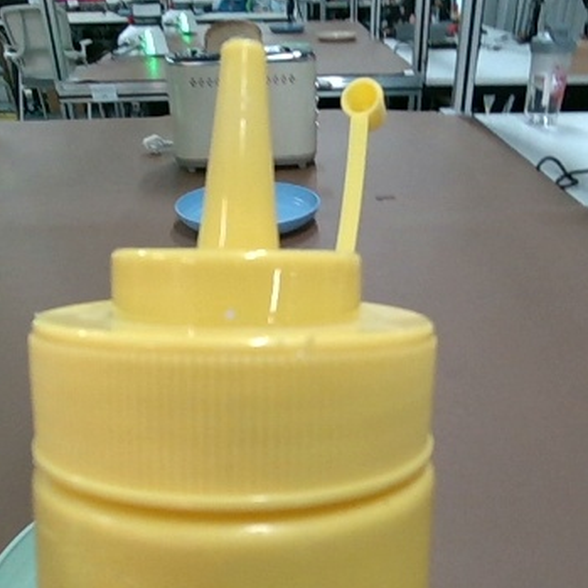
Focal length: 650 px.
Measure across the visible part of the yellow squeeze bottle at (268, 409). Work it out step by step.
Actual size ≈ 5.3 cm
Edge pixels: (34, 409), (430, 409)
Size in pixels = 430 − 34 = 396 px
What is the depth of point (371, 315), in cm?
9.5
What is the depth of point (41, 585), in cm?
9.1
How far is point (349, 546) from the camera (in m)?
0.082
